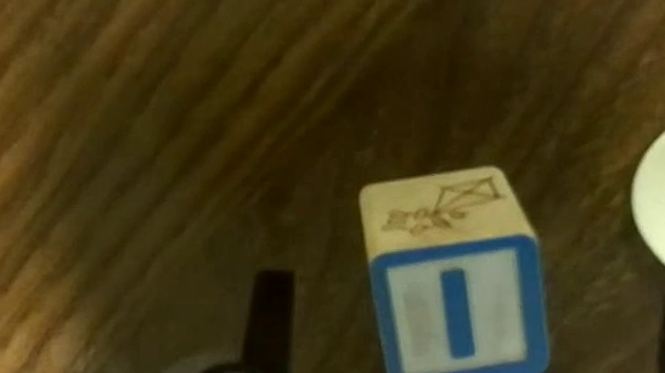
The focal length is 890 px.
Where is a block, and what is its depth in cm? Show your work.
Pixel: (452, 249)
Opposite edges: (373, 292), (540, 267)
Span in the image = √((540 − 373)² + (292 − 267)²) = 169 px
True span ≈ 2.9 cm
Depth = focal length × true span / span in the image = 890 × 2.9 / 169 = 15.3 cm
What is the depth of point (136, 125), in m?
0.174
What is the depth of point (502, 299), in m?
0.154
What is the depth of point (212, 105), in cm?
17.2
